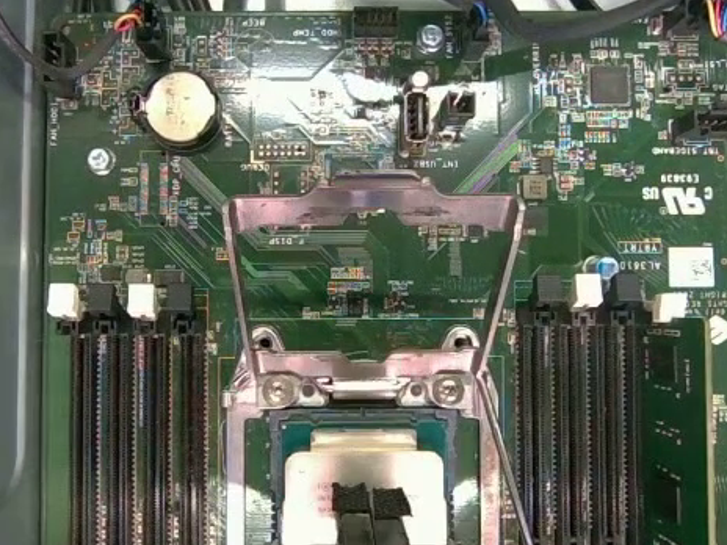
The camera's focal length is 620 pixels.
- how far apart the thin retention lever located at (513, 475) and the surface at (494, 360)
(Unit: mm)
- Around 33 millimeters, point to point.
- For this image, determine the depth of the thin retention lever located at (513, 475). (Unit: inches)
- I'd estimate 6.9 inches.
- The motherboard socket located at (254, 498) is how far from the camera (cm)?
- It's 17.1 centimeters away.
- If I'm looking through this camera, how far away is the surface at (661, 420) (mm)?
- It's roughly 164 millimeters from the lens.
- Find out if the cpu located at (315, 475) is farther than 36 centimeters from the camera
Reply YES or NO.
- NO
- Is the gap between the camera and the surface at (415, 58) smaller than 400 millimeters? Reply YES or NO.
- YES
